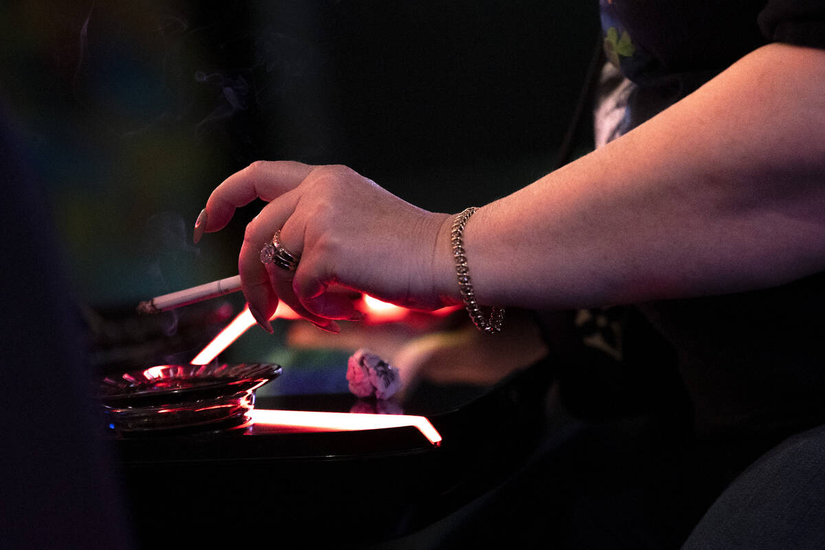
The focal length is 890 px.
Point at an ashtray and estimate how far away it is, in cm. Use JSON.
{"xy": [183, 397], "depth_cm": 46.4}
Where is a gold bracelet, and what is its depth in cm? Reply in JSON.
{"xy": [467, 282], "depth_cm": 47.5}
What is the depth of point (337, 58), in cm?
61.3
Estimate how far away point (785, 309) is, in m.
0.525
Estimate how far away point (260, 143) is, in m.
0.576
